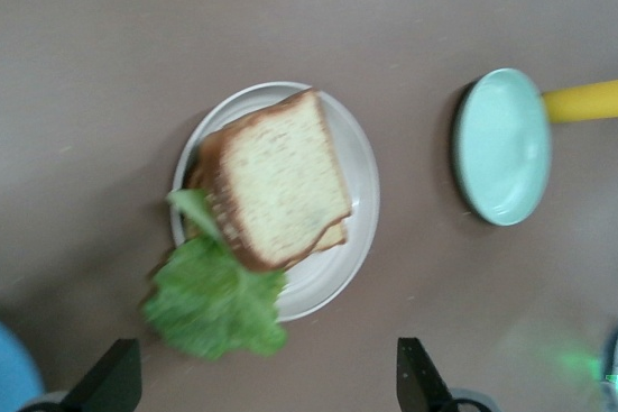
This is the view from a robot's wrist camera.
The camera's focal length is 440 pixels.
vertical offset, wrist-cam image, gripper line to the plate at 362,202
(in centimetres) A rough figure will do. Answer in a sentence.
Offset is 2 cm up.
The plate at 362,202 sideways from the fingers: how far? (in centimetres) A rough figure will do. Tell me briefly.
Roughly 7 cm right.
How far must you still advance to be level with the plate at 362,202? (in centimetres) A rough figure will do. Tell me briefly.
The plate at 362,202: 26 cm.
